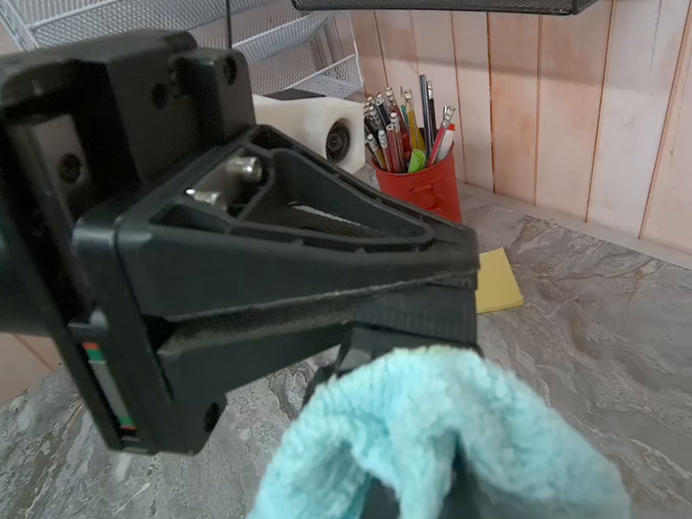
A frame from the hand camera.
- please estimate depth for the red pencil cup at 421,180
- Approximately 17.4 in.
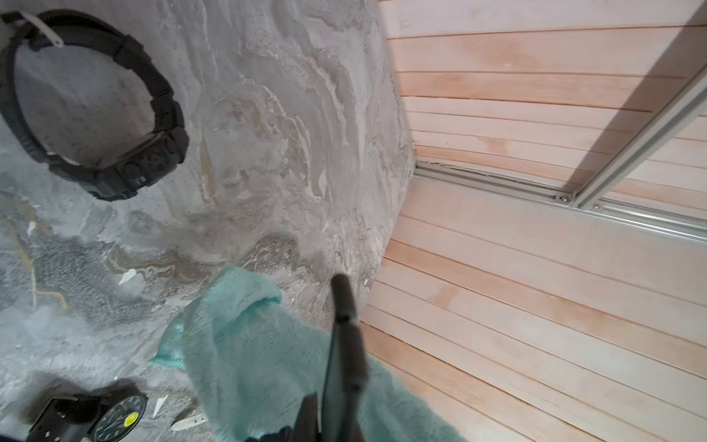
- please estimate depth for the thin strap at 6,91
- Approximately 4.2 in.
